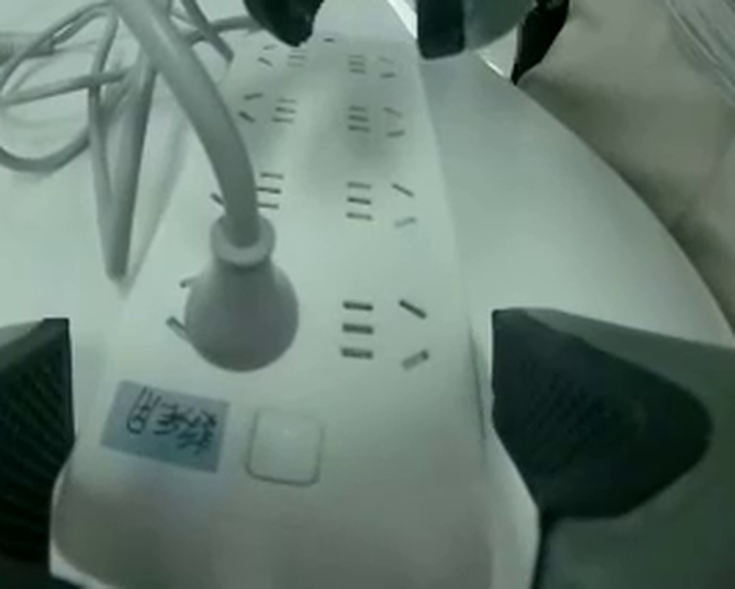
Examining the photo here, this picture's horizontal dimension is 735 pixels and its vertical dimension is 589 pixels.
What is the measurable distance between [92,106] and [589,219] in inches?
9.07

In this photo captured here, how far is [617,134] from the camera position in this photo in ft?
0.663

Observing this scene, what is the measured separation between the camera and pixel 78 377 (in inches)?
4.42

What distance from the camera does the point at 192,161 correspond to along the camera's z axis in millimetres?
128

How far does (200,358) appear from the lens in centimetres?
9.8

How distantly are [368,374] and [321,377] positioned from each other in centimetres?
1.1

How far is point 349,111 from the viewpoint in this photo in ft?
0.496

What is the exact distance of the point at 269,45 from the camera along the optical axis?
166 mm

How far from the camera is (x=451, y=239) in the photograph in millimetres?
131

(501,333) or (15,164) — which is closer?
(501,333)

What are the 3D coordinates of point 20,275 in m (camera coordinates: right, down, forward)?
(-0.117, 0.003, 0.120)

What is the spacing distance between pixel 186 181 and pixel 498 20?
4.12 inches

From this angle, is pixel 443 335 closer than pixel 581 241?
Yes

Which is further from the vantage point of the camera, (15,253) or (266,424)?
(15,253)

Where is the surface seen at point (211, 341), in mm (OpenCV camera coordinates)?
(-34, 12, 94)

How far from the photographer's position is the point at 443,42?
0.195 feet

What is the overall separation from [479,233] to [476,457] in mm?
92

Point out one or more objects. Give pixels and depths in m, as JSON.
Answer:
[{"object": "power strip", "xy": [352, 142], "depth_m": 0.143}]
